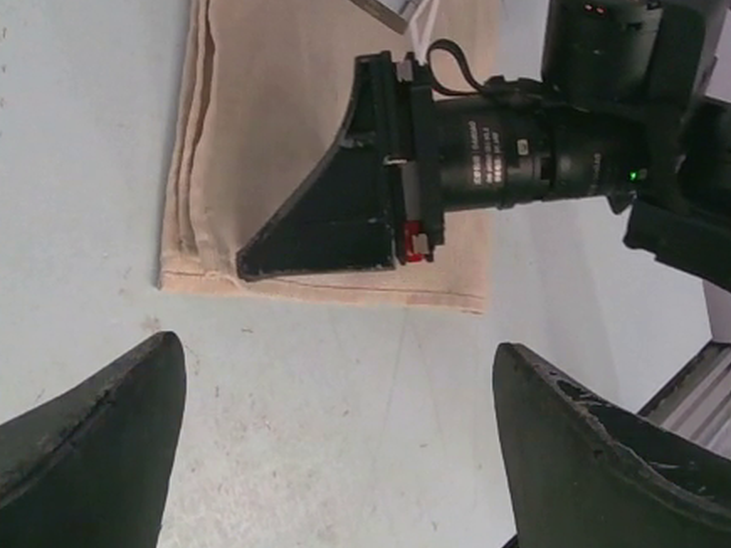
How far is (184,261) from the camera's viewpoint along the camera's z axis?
1.225ft

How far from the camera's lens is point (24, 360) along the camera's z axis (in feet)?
1.056

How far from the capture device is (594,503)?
0.298ft

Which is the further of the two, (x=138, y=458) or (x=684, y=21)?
(x=684, y=21)

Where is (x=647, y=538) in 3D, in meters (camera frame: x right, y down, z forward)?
(0.029, 0.027, 0.075)

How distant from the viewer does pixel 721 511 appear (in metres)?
0.066

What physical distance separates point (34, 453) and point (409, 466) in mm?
421

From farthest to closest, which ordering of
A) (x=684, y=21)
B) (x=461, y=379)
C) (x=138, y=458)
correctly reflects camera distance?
(x=461, y=379)
(x=684, y=21)
(x=138, y=458)

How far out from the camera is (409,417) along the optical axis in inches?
19.21

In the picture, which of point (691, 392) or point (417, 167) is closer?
point (417, 167)

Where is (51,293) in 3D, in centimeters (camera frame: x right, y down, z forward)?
(-14.6, 0.9, 33.0)

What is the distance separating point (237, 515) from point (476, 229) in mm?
261

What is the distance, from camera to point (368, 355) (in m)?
0.464

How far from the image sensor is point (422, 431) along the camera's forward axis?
1.628 feet

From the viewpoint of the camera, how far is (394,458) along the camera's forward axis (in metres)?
0.478

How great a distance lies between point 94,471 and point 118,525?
1.6 cm

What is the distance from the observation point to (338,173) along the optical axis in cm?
34.6

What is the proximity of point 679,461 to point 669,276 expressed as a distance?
70.8cm

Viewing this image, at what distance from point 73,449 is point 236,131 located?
12.82 inches

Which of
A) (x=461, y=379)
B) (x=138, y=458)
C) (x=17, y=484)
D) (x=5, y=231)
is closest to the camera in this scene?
(x=17, y=484)

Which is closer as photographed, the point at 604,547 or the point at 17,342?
the point at 604,547

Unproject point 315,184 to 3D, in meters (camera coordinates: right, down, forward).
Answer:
(-0.025, -0.043, 0.347)

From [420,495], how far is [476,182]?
0.244 metres
